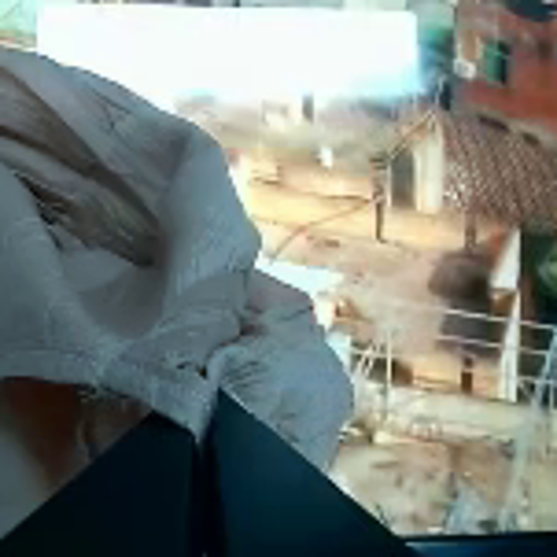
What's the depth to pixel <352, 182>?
477 mm.
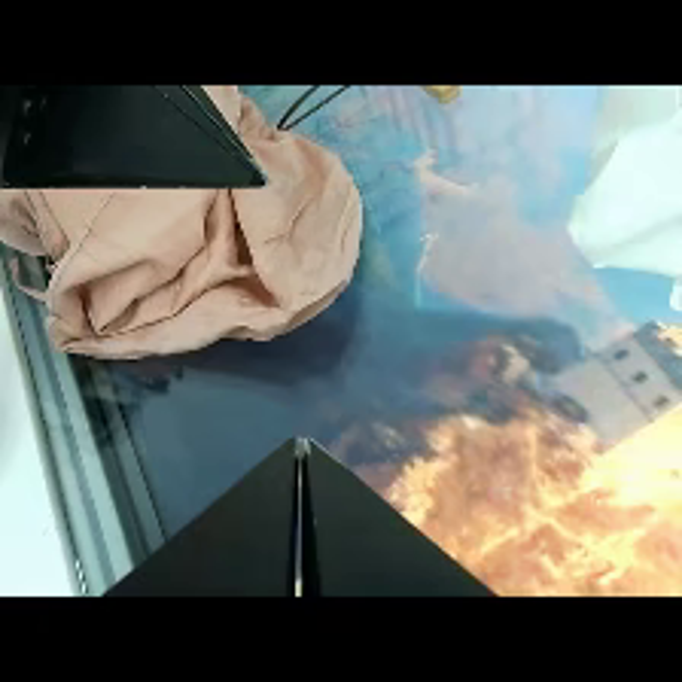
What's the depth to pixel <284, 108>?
742 mm.
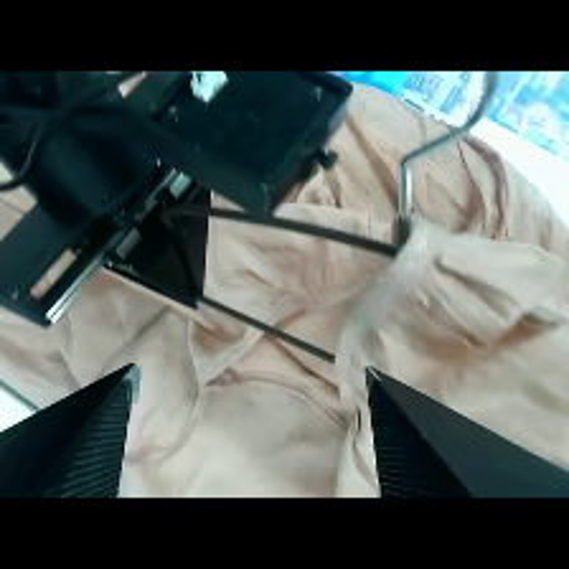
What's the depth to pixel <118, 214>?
231 mm.
